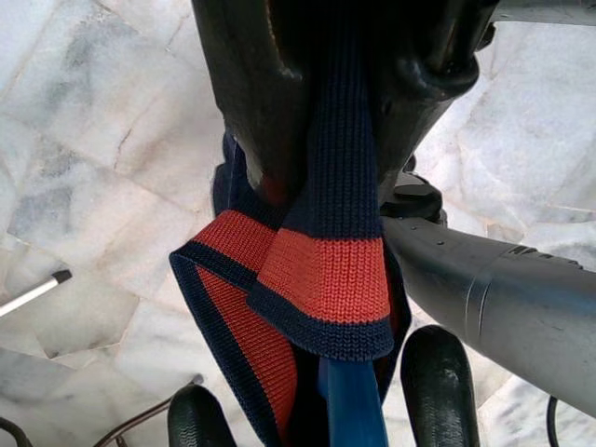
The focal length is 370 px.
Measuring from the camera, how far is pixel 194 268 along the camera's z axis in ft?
0.31

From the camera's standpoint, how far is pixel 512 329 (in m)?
0.24

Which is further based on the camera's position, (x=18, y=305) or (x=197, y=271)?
(x=18, y=305)

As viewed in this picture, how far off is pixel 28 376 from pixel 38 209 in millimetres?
494

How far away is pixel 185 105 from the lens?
0.74 m

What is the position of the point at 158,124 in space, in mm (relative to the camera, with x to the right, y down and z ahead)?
(-278, -215, 749)

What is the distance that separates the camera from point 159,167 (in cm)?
78.3

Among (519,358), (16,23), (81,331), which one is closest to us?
(519,358)

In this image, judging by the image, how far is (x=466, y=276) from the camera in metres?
0.28

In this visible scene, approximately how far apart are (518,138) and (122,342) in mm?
1053

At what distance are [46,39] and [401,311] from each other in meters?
0.84

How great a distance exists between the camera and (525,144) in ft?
2.61

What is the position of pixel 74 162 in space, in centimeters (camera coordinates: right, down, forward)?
(-45.8, -14.2, 76.8)

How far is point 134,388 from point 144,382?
0.125 ft

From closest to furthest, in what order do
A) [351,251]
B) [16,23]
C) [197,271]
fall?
[351,251]
[197,271]
[16,23]

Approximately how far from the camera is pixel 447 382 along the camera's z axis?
0.11m

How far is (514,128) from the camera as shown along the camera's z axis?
0.78 m

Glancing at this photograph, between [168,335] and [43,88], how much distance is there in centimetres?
61.9

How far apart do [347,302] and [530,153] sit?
0.91 m

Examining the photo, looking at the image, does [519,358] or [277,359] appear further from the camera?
[519,358]

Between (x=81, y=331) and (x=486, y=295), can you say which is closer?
(x=486, y=295)

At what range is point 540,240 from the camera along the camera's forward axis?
0.90m

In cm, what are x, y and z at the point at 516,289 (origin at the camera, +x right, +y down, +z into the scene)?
(14.5, 3.8, 24.4)
